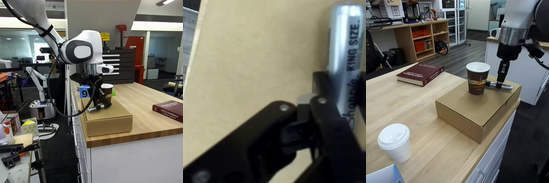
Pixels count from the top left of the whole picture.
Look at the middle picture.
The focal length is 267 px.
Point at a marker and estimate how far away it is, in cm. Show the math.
Pixel: (346, 36)
Edge pixels: (327, 65), (360, 67)
Apparent size = sqrt((360 - 327)^2 + (67 - 65)^2) = 33 px
Real size ≈ 1.9 cm
Depth = focal length * real size / apparent size = 267 * 1.9 / 33 = 15.4 cm
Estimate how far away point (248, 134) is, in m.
0.100
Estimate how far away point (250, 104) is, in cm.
18.8
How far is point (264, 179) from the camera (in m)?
0.104
